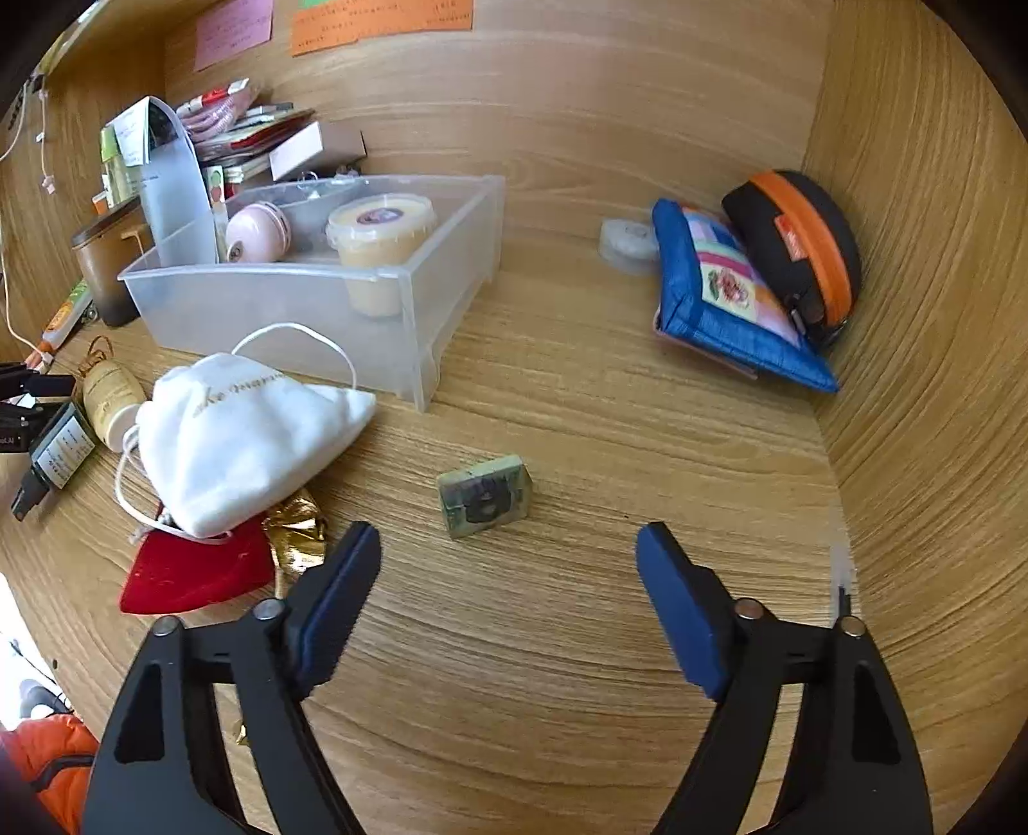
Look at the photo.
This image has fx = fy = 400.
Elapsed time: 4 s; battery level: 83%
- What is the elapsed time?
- The elapsed time is 4 seconds.
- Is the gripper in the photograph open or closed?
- It is open.
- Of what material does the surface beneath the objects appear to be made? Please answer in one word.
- Wood
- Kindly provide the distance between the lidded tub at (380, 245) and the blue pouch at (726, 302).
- approx. 192 millimetres
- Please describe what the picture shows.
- The picture shows a two-fingered gripper above a wood-grained surface, with a small greenish block in front of it and various bags, a translucent plastic bin and other items around it.
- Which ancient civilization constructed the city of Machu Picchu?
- The Inca civilization
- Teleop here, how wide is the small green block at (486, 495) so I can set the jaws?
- approx. 37 millimetres
